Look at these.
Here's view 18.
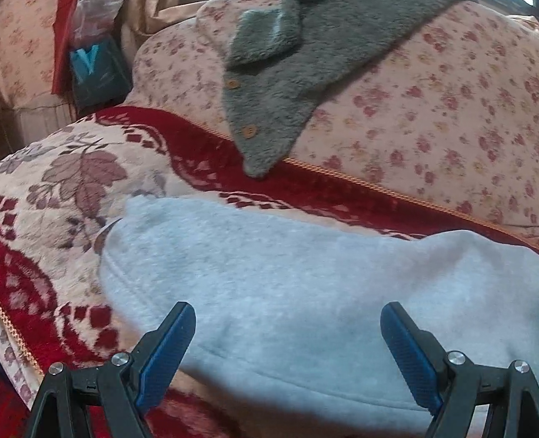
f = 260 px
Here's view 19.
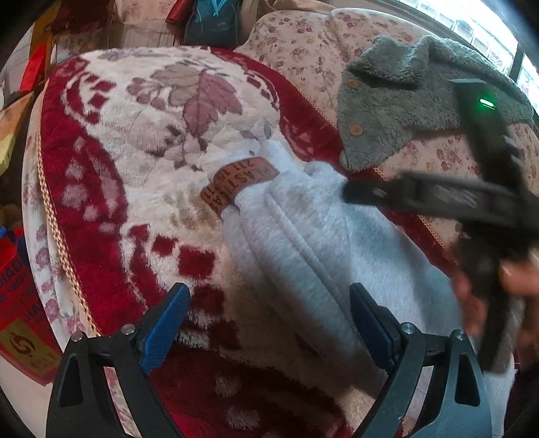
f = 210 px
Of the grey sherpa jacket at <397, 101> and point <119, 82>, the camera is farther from the grey sherpa jacket at <397, 101>.
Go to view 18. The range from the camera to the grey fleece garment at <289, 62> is 0.421 meters.
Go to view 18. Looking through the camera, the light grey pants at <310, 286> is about 0.200 meters away.
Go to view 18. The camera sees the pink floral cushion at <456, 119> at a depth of 0.360 meters.
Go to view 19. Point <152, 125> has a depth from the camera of 0.196 meters.
